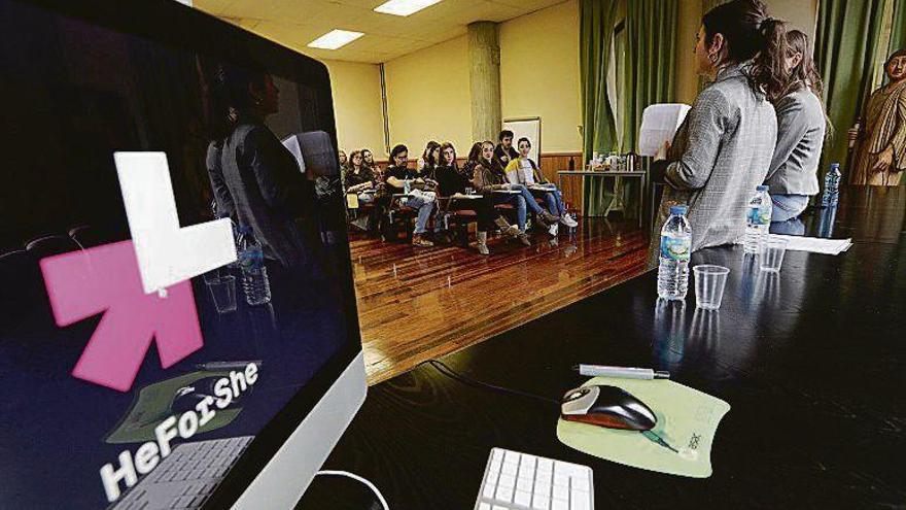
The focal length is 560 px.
Q1. I need the actual distance from point [136, 0] to the plastic water bottle at [674, 255], not the on-screen one.
A1. Approximately 96.4 centimeters.

Q2. Can you tell how far point [734, 148] is from the camera?
A2. Approximately 144.0 centimeters.

Q3. which of the computer mouse at [606, 408] and the plastic water bottle at [674, 255] does the camera see from farther away
A3. The plastic water bottle sits farther back.

